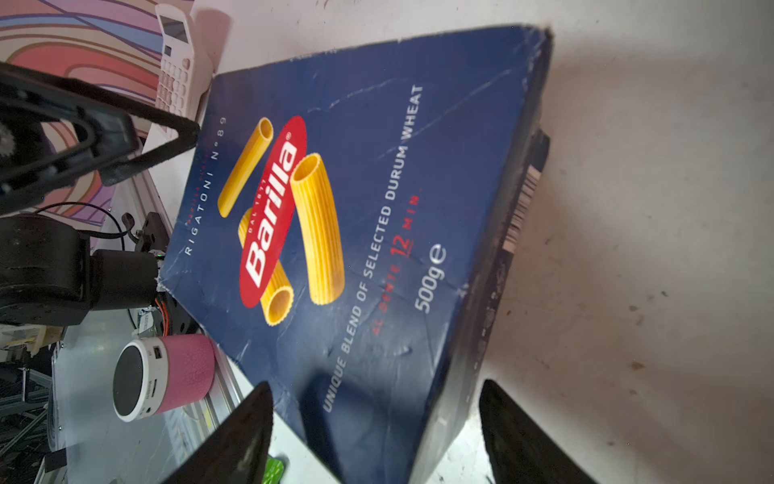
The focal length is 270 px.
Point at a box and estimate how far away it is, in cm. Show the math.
Position in the image: (355, 210)
Endpoints: (292, 429), (386, 42)
Apparent span = sqrt((386 - 292)^2 + (429 - 42)^2) = 398 px
Actual span: about 13.6 cm
Distance from the camera = focal length * actual span / apparent span = 270 * 13.6 / 398 = 9.2 cm
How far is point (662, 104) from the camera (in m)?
0.108
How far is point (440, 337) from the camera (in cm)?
7.3
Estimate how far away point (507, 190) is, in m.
0.074
